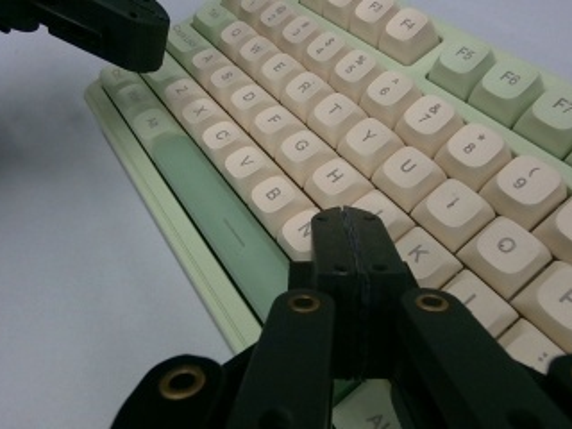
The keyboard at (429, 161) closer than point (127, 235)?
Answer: yes
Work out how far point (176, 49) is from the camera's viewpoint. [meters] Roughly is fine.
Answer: 0.19 m
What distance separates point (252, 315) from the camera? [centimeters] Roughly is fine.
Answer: 12 cm
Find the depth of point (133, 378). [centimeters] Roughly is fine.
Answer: 14 cm
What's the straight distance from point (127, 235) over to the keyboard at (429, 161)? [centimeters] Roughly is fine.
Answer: 13 cm
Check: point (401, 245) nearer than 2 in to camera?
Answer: no
